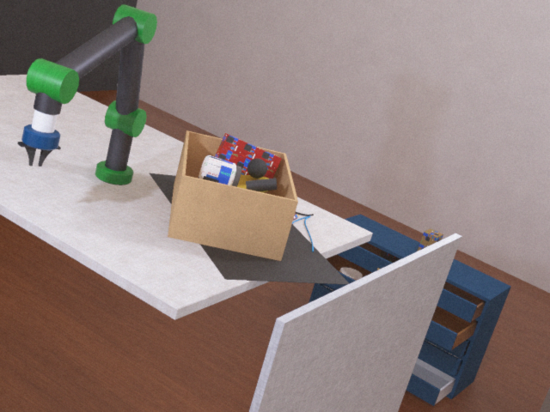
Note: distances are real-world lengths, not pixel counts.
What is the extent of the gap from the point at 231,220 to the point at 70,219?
15.84 inches

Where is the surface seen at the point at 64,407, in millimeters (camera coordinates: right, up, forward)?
(-733, -700, 3010)

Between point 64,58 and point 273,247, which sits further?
point 273,247

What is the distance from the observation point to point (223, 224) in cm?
220.5

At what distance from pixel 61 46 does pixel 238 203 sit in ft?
15.106

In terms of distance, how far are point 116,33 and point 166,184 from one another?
1.776 ft

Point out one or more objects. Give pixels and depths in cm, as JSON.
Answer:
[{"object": "cylinder", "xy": [262, 184], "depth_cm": 229.7}, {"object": "box", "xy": [246, 154], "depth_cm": 246.9}]

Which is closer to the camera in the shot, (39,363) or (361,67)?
(39,363)

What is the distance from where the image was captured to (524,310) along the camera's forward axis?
4934 millimetres

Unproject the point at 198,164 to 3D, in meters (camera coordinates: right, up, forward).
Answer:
(-0.227, 0.123, 2.554)

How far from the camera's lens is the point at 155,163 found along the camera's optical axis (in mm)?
2709

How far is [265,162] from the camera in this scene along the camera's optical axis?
2482 millimetres

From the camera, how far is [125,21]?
87.48 inches

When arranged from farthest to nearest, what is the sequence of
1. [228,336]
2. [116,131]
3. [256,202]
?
1. [228,336]
2. [116,131]
3. [256,202]

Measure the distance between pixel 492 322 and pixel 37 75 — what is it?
2509 mm

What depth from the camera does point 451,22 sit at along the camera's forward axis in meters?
5.403

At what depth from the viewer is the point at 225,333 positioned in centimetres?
378.9

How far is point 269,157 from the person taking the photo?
2.481m
